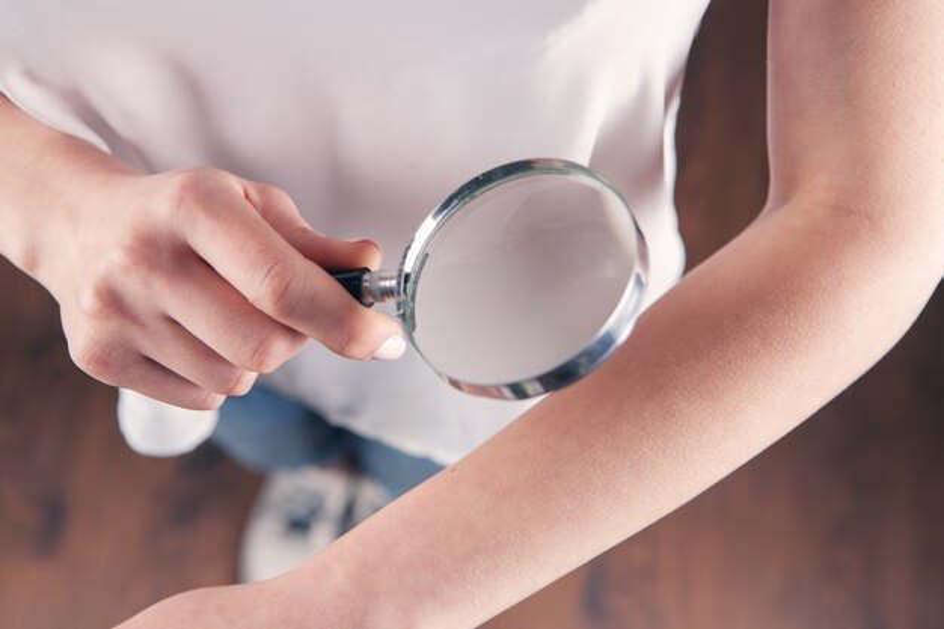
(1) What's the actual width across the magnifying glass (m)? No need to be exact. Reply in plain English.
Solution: About 0.08 metres.
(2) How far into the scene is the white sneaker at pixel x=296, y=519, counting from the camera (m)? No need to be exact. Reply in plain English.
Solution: Around 1.24 metres.
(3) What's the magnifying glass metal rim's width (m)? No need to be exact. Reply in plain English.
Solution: Around 0.08 metres across.
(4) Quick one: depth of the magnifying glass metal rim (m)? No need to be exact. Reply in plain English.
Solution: Roughly 0.50 metres.
